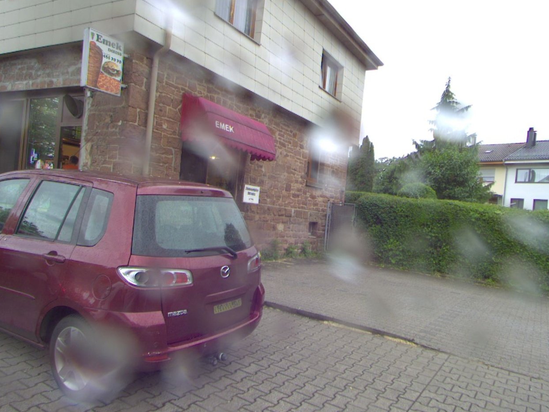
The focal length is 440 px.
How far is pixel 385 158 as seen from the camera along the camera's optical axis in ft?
187

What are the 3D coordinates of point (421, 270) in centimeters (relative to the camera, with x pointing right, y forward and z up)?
(420, 1213, -175)

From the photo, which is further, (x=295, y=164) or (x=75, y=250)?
(x=295, y=164)

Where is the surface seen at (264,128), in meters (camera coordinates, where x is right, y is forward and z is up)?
(-0.21, 10.15, 1.70)

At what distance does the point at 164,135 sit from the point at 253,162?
2.85m

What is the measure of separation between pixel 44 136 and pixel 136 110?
3102 mm

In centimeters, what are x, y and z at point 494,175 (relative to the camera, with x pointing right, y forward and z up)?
(2094, 4023, 278)

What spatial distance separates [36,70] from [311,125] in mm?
6948

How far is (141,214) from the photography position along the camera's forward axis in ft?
9.82

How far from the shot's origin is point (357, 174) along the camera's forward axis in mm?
39665

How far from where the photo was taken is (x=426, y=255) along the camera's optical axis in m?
12.2

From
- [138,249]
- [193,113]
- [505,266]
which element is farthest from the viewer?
[505,266]

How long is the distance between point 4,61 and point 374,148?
33.2 metres

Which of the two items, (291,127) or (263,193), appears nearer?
(263,193)

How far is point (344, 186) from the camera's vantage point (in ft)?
50.3

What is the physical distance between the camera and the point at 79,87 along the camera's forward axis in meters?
7.13

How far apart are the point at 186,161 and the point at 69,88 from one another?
8.25 feet

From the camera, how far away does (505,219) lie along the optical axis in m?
11.1

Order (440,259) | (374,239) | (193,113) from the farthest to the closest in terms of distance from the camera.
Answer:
(374,239) > (440,259) > (193,113)

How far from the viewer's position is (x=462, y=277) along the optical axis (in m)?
11.6

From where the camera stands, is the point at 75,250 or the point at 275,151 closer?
the point at 75,250

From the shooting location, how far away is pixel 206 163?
9708 mm

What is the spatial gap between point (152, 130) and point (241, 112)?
279 centimetres
